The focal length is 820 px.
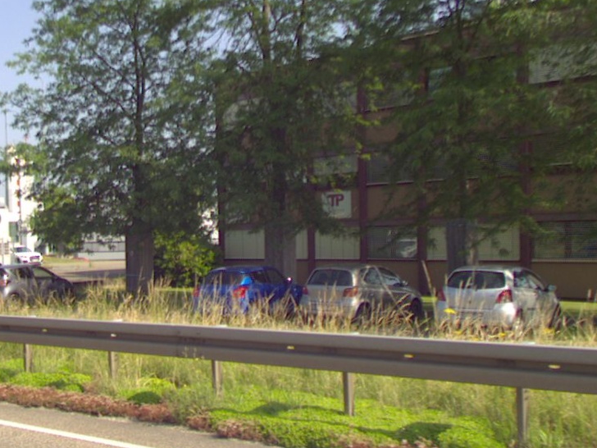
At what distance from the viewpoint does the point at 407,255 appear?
34.7 meters

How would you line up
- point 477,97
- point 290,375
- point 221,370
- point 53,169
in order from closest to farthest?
point 290,375, point 221,370, point 477,97, point 53,169

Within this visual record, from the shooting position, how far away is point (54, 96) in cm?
2908

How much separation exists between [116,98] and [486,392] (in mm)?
28047

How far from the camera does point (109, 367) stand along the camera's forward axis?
326 inches

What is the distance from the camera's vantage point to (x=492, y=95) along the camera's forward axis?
21060mm

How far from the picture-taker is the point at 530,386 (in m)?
6.06

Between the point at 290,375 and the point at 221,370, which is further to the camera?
the point at 221,370

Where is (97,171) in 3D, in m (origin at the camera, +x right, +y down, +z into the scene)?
(-6.71, -1.75, 26.97)

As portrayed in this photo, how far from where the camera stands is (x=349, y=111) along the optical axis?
101 ft

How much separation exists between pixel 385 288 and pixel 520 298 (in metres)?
3.57

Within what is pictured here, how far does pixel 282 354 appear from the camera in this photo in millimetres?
6881

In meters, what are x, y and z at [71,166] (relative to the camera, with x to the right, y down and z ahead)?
(-8.07, -2.02, 28.54)

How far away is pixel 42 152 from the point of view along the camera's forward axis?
27.5 meters

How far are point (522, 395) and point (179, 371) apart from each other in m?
3.88

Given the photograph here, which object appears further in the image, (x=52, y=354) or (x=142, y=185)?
(x=142, y=185)

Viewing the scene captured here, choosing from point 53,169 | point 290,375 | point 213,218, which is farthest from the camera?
point 53,169

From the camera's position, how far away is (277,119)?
24647 millimetres

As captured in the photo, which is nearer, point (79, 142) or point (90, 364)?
point (90, 364)

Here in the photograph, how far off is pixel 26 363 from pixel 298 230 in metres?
17.6

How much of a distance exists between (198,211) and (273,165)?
3613mm

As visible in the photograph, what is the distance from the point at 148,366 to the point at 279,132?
62.3 feet

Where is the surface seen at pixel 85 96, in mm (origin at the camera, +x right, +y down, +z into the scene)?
(-9094, -5394, 34422)
